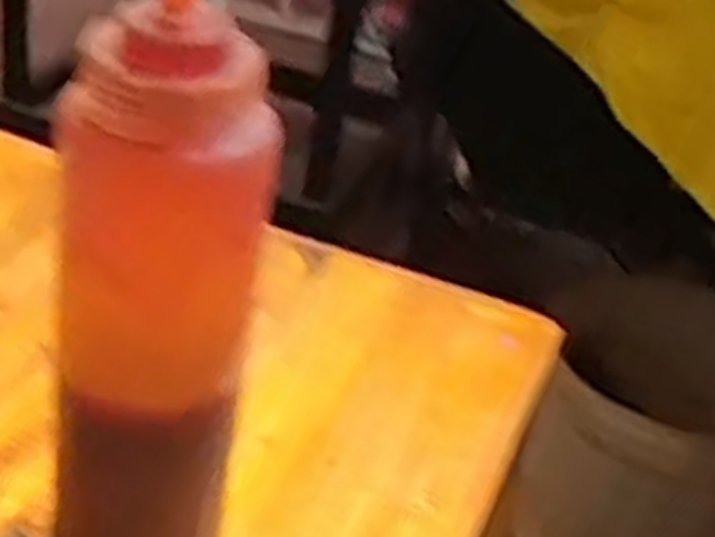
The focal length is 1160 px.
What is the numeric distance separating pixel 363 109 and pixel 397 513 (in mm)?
1679

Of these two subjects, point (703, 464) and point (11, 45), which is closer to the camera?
point (703, 464)

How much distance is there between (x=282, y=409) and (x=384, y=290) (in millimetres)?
132

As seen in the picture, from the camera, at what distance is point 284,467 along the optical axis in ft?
1.760

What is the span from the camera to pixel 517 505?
54.71 inches

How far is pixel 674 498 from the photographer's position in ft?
4.286

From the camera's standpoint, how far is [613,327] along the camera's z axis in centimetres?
158.7

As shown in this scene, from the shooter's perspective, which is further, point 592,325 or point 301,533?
point 592,325

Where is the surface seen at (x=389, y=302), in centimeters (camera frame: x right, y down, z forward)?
(1.7, 1.9, 65.9)

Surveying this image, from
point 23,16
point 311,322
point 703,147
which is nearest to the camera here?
point 311,322

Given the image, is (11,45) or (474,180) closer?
(474,180)

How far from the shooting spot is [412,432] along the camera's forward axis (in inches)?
22.47

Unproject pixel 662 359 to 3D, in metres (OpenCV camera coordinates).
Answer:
(0.398, 0.119, 1.584)

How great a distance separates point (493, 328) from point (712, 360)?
97.0 cm

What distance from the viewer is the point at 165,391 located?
1.306 feet

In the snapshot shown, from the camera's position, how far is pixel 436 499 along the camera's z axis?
21.25 inches

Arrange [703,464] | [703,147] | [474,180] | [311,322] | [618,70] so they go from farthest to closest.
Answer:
[474,180], [703,464], [618,70], [703,147], [311,322]

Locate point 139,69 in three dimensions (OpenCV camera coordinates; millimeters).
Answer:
(-66, -60, 346)

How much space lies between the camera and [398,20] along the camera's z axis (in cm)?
171.0

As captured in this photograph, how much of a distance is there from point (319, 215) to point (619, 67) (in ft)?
3.139

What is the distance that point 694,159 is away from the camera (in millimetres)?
805

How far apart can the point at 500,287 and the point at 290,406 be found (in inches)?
44.69

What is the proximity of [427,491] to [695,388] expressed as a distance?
3.720 feet
